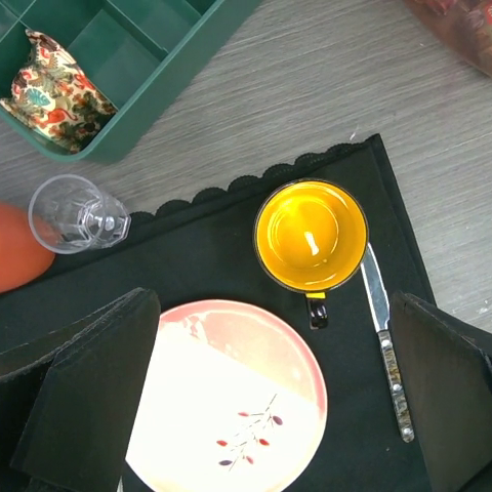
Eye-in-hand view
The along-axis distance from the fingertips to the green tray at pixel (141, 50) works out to 30.9 cm.
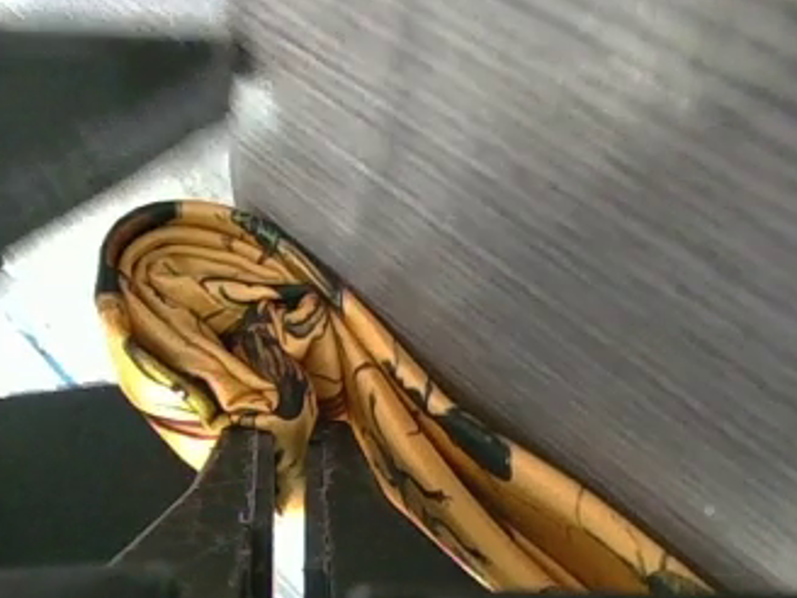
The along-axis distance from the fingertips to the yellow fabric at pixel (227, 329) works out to 0.9 cm.
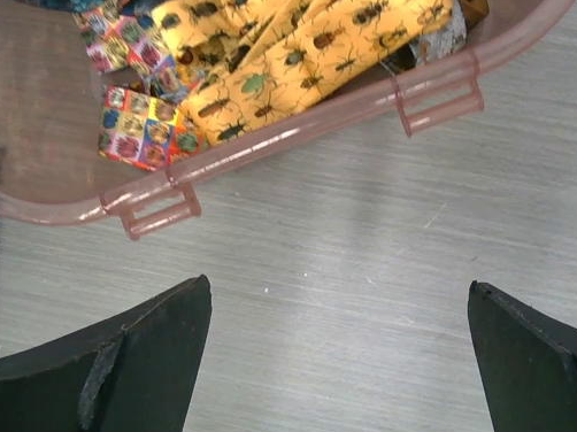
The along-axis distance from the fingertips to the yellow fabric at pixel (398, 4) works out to 22.4 cm.
